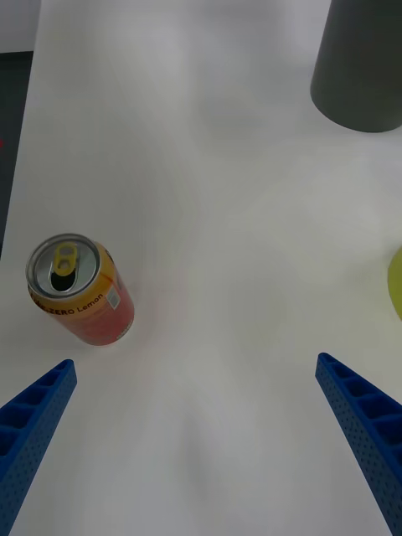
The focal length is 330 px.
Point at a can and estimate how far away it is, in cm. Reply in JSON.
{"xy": [79, 291], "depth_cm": 23.2}
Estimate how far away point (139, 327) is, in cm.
34.1
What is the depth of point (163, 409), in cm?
30.6
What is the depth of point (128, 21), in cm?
59.4
